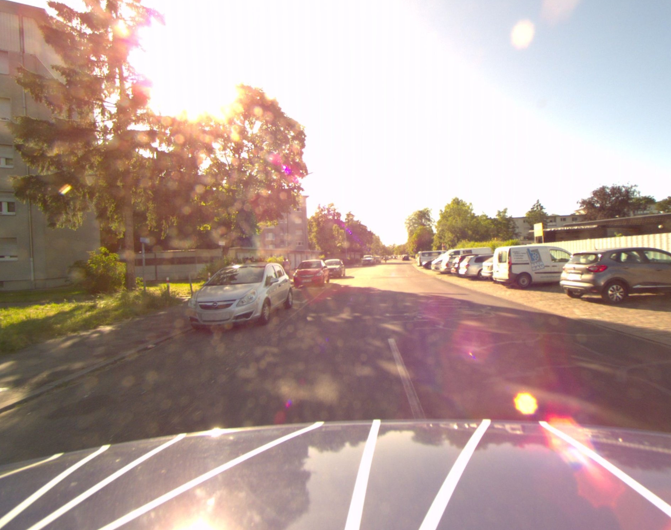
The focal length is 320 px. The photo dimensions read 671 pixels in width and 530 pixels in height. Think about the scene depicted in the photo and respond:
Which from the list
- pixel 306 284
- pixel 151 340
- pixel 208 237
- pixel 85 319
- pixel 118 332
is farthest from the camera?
pixel 208 237

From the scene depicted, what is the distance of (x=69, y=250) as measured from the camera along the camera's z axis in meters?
24.9

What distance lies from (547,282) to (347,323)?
371 inches

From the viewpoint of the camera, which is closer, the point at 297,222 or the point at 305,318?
the point at 305,318

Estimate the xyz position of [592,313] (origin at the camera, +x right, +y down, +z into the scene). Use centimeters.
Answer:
(686, 128, 778)

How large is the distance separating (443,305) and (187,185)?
1276 cm

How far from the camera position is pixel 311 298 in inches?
541

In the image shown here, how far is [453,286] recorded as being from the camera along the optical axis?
16.1 meters

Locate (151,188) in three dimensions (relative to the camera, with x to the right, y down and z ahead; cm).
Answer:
(-832, -355, 1630)

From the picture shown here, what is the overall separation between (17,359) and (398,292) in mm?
11239

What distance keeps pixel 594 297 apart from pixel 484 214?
155ft

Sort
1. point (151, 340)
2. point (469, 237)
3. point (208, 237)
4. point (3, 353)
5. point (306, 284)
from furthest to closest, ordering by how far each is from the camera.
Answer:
point (469, 237) > point (208, 237) > point (306, 284) > point (151, 340) > point (3, 353)

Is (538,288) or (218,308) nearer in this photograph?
(218,308)

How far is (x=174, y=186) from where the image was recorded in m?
16.4

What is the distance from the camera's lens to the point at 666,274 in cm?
777

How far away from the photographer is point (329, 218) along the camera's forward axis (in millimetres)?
79565

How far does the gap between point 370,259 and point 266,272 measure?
161 ft

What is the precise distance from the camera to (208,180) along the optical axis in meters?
19.9

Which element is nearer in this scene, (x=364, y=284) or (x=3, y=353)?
(x=3, y=353)

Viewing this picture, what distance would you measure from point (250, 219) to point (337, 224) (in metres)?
44.1

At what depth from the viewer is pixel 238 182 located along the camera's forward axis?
24.9 meters

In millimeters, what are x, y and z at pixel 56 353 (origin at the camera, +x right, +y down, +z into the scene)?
(-5182, 1664, 6965)

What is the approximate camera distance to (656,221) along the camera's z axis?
758 inches
